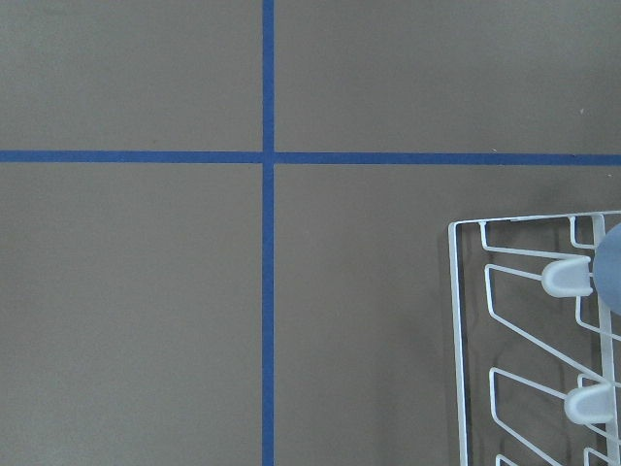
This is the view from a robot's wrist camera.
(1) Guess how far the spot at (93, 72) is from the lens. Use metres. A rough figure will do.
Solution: 0.38
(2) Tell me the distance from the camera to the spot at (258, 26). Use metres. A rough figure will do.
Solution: 0.39
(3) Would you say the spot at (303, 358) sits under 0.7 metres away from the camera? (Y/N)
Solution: Y.
